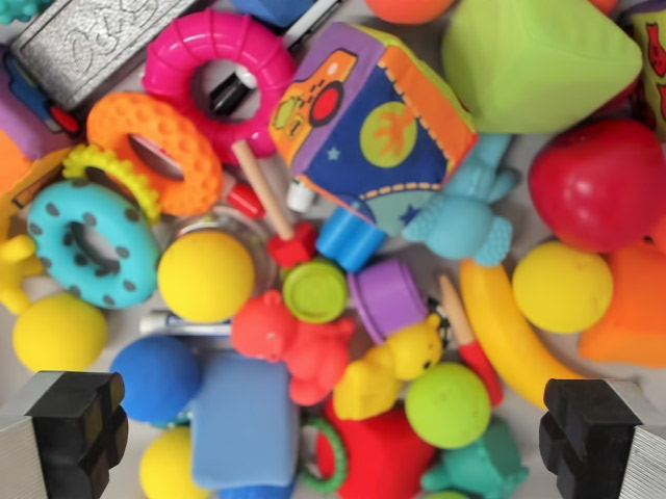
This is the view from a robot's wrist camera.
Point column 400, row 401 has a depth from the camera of 41.6 cm.
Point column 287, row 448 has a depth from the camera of 37.0 cm.
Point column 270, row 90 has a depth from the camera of 31.6 cm.
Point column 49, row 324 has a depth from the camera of 35.6 cm.
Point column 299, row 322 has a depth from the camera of 37.1 cm.
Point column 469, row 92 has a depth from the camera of 30.0 cm.
